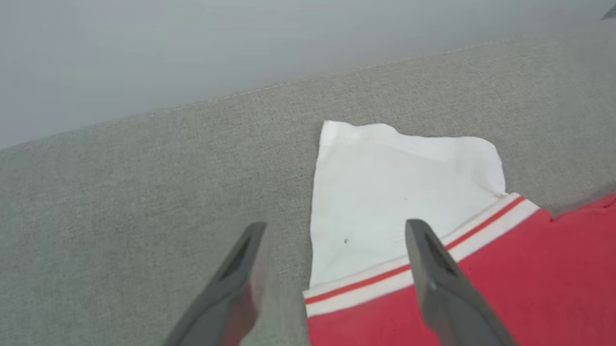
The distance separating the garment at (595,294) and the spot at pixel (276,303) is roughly 0.22 metres.
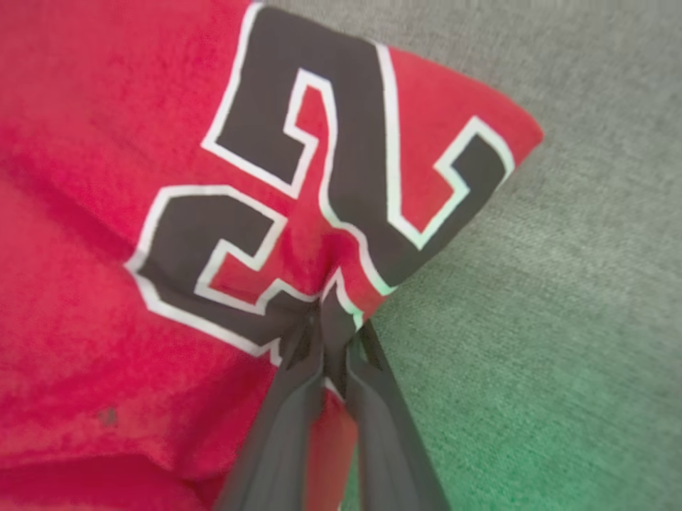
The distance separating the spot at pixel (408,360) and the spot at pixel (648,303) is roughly 0.06 metres.
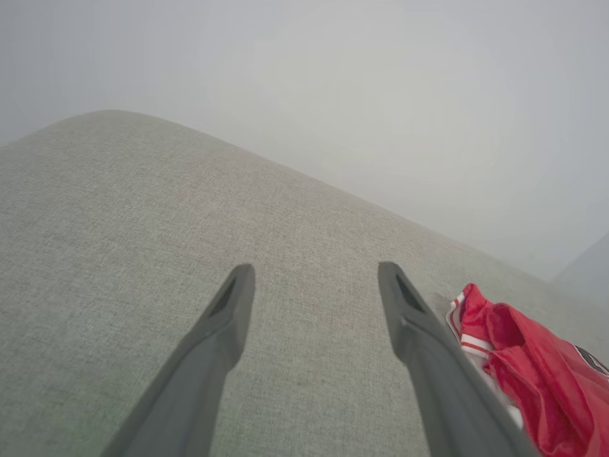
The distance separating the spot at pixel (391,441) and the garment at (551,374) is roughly 0.12 metres.
